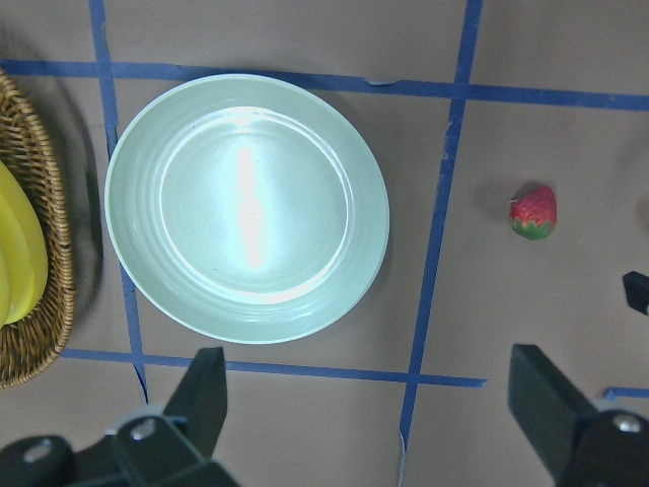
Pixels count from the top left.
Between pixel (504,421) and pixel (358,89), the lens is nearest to pixel (358,89).
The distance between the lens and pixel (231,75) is 11.4 inches.
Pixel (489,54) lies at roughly 12.0 inches from the camera.
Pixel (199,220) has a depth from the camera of 13.8 inches.
